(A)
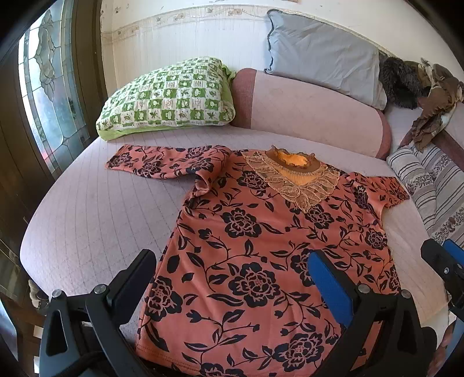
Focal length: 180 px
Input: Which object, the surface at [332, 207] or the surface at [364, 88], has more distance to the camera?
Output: the surface at [364, 88]
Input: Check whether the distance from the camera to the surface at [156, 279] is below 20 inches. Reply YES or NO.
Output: YES
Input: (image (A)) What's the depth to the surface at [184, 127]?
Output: about 22.9 inches
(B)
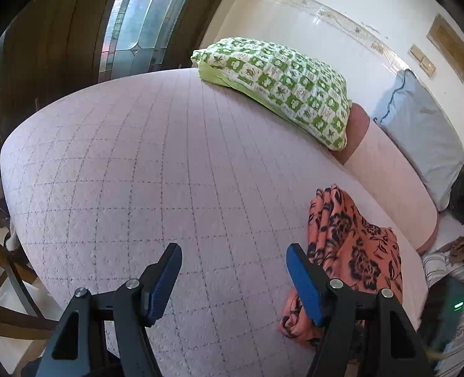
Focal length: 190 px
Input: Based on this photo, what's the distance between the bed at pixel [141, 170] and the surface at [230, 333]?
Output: about 8.0 inches
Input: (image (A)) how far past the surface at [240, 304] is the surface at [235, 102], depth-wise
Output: about 16.3 inches
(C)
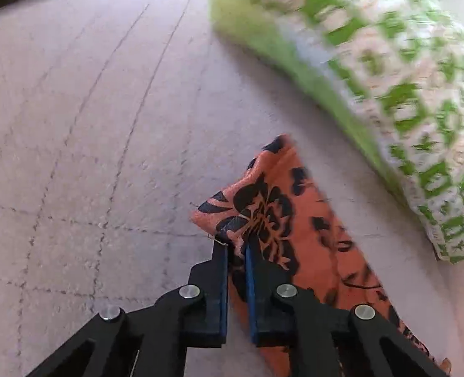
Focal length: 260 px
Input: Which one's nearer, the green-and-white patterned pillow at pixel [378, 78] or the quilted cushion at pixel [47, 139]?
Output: the quilted cushion
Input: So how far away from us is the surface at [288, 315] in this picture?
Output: about 2.9 inches
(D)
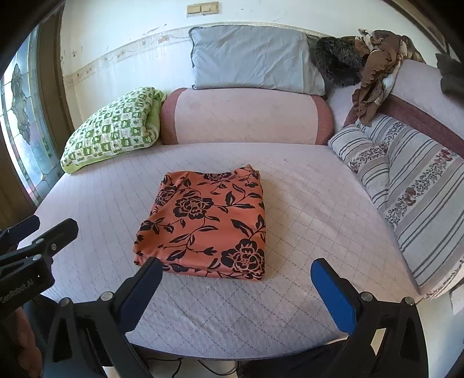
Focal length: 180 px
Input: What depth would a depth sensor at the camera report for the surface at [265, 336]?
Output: about 9.1 inches
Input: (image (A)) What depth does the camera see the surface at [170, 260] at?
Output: about 10.2 inches
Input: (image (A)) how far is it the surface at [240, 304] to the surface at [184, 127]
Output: about 22.3 inches
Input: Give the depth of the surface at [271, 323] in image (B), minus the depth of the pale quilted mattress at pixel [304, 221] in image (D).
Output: -10.3 inches
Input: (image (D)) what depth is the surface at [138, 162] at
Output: about 25.6 inches
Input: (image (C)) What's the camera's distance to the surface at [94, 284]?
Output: about 4.0 inches
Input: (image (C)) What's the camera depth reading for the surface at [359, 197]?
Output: about 9.2 inches
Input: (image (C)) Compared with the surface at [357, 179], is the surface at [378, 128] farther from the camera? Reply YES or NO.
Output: NO
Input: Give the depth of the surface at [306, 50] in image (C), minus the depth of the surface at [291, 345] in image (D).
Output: -1.7 inches
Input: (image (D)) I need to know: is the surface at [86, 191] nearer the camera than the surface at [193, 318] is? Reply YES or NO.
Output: NO
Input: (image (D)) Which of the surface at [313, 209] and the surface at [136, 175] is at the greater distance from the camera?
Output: the surface at [136, 175]
